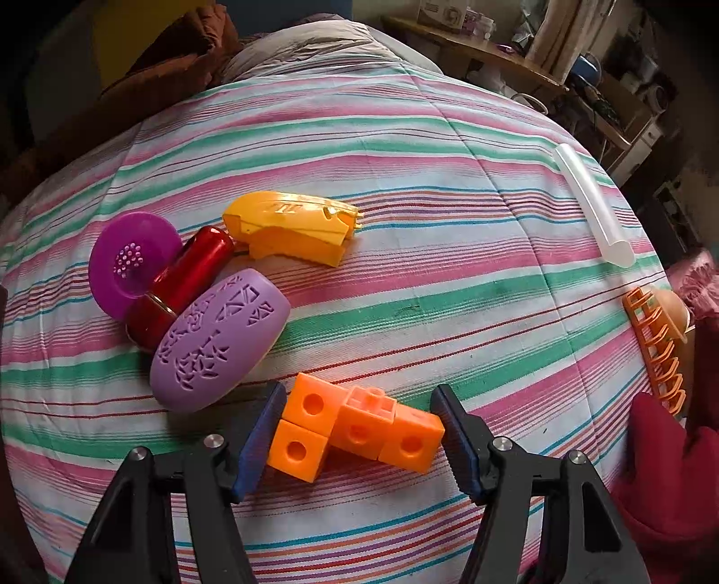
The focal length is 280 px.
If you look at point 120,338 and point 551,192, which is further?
point 551,192

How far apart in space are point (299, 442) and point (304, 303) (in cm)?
6.6

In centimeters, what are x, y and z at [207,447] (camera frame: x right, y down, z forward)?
(-4.5, 4.0, 6.7)

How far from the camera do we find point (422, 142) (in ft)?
0.64

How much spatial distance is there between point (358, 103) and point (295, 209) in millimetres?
178

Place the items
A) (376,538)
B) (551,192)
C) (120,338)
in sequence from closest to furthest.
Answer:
(376,538) < (120,338) < (551,192)

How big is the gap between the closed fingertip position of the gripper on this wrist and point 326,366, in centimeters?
2.1

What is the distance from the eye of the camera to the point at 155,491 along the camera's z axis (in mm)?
51

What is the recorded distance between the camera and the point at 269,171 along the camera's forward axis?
0.548ft

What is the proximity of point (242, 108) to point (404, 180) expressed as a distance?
18.5 cm

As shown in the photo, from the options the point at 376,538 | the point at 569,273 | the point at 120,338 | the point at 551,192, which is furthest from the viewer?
the point at 551,192

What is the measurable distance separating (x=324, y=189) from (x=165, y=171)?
0.14 meters

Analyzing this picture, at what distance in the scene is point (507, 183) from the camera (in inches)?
7.41

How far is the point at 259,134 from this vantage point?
182 mm

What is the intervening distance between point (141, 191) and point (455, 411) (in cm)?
25.5

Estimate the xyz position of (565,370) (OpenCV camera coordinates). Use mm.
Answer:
(127, 35, 131)

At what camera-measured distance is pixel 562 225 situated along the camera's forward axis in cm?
18.1

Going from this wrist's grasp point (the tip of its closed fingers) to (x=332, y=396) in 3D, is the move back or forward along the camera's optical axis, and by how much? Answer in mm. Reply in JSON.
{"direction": "back", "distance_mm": 30}

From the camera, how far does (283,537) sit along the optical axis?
8.9 cm

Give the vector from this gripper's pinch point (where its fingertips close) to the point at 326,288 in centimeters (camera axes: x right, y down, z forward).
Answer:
(-1.7, -4.9, 0.9)

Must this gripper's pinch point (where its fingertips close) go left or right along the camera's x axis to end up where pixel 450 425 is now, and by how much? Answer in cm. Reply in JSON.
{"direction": "right", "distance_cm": 3.3}

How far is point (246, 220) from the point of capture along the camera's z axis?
12.2 cm

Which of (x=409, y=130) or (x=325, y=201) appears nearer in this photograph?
(x=325, y=201)

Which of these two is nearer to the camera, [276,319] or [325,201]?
[276,319]

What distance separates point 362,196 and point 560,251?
6.17 inches

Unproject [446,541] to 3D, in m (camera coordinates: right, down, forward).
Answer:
(0.042, 0.107, 0.092)

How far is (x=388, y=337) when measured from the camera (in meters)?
0.13
